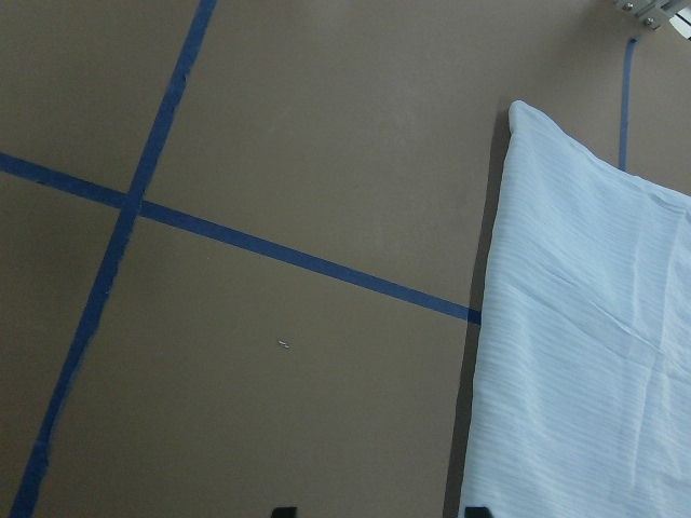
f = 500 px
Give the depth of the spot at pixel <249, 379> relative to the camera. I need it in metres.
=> About 0.304 m.
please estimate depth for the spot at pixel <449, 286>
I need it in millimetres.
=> That's 376 mm.
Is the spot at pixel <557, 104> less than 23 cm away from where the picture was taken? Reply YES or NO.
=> NO
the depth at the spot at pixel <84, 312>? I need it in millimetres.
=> About 274 mm.
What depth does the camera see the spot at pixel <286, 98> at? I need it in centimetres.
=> Around 35.2 cm.
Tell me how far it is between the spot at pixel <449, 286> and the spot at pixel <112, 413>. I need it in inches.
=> Straight line: 9.4 in.
